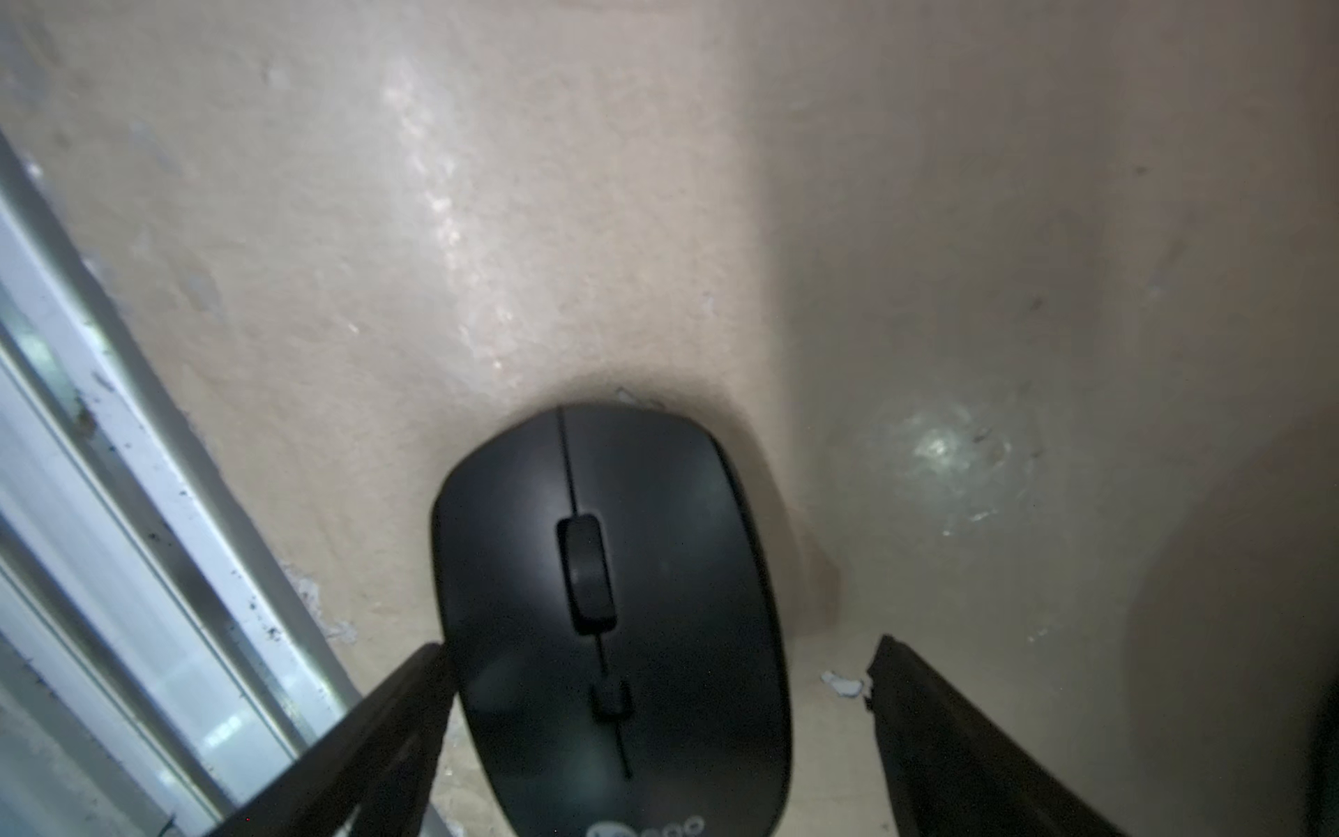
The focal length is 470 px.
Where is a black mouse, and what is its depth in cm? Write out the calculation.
Location: (607, 602)
Opposite edges: (447, 648), (774, 608)
Span in the image = √((774 − 447)² + (648 − 608)²) = 329 px
Physical span ≈ 5.5 cm
Distance from the camera = focal length × physical span / span in the image = 470 × 5.5 / 329 = 7.9 cm
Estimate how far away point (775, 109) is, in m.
0.074
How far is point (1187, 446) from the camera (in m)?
0.096
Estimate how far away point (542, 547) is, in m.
0.076
